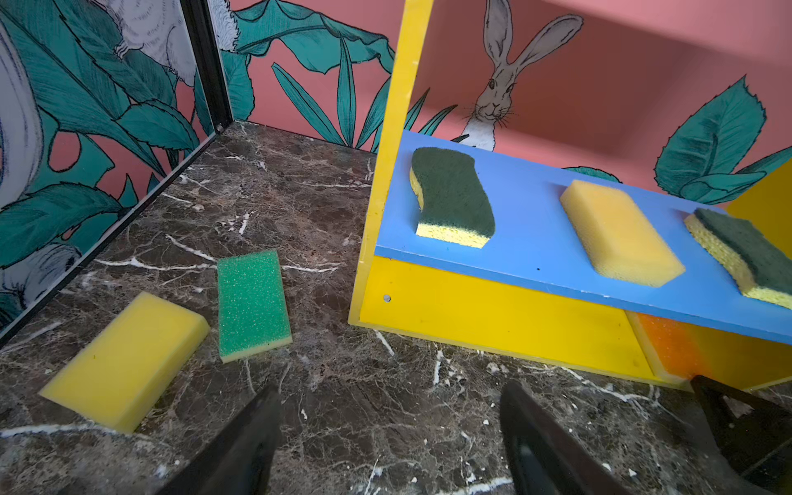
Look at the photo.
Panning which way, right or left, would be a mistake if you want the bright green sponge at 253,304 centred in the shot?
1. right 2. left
1.
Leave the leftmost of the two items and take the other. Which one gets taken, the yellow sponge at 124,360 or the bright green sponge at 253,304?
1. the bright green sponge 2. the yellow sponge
1.
